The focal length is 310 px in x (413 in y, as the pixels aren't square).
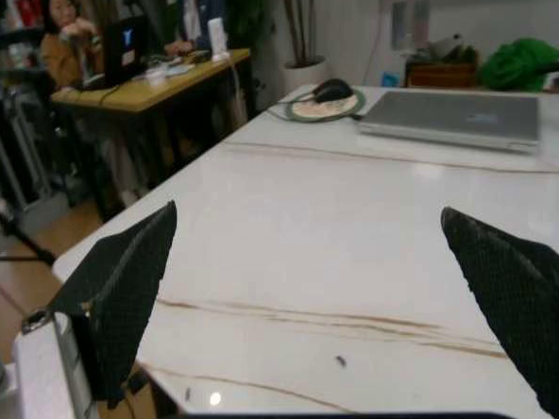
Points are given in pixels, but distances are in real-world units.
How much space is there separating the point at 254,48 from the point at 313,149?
2.53 meters

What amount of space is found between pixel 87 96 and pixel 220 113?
3.505 feet

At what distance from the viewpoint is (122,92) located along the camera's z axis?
149.2 cm

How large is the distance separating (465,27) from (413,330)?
7.301 ft

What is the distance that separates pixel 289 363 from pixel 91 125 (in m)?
2.08

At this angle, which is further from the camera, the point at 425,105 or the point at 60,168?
the point at 60,168

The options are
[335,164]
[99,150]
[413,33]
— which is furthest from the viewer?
[99,150]

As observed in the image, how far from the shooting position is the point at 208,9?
206.7 cm

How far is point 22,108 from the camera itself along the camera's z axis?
2.55 metres

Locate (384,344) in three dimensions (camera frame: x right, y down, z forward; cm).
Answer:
(10.3, 10.0, 30.0)

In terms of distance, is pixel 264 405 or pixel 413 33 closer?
pixel 264 405

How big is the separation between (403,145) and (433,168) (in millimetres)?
84

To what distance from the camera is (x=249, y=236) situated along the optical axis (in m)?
0.46

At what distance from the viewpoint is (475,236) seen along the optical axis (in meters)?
0.10

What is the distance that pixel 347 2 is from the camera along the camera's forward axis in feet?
7.78

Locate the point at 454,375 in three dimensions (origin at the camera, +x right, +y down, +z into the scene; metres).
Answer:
(0.154, 0.109, 0.268)

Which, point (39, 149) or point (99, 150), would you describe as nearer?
point (99, 150)

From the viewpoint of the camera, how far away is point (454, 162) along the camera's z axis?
1.679ft

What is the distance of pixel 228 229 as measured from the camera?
480 millimetres

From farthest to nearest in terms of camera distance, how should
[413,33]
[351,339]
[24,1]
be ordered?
[24,1] → [413,33] → [351,339]

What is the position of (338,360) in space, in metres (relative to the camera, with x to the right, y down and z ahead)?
(0.057, 0.109, 0.294)

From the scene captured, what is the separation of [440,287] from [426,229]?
0.08 m

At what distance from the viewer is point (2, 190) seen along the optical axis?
2.51 meters
